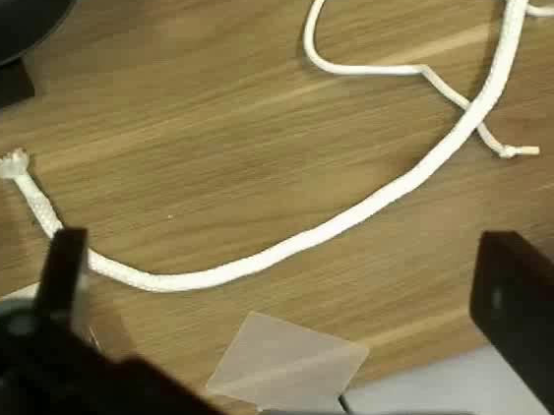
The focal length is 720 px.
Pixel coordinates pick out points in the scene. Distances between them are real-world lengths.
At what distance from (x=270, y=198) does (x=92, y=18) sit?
0.206 meters

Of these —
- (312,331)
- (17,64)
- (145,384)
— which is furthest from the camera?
(312,331)

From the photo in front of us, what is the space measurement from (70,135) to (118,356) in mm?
212

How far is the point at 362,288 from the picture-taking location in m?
0.669

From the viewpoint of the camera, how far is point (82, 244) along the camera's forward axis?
140 mm

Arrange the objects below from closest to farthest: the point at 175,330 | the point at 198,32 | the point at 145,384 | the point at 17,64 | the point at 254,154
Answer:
1. the point at 145,384
2. the point at 17,64
3. the point at 198,32
4. the point at 254,154
5. the point at 175,330

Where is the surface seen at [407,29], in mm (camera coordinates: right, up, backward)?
(98, 136, -568)

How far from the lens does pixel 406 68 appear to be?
57.8 centimetres

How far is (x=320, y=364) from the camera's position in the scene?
695mm

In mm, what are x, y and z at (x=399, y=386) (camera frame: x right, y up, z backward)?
(117, -177, -766)

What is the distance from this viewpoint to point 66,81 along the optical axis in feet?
1.639

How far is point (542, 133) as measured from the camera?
0.653 meters

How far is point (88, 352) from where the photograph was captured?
105 millimetres

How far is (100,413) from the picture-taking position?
0.088 metres

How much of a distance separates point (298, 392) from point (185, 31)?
36.6 cm

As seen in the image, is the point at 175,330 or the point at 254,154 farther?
the point at 175,330

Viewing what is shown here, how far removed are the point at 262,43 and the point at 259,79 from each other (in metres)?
0.027

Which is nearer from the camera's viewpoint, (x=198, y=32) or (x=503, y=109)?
(x=198, y=32)

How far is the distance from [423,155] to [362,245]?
0.300ft

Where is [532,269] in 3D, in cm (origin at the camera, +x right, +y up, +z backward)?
(4.8, -1.1, -14.9)

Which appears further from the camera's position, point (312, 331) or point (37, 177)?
point (312, 331)

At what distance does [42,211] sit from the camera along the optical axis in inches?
20.92

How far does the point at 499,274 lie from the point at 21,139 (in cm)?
42.3
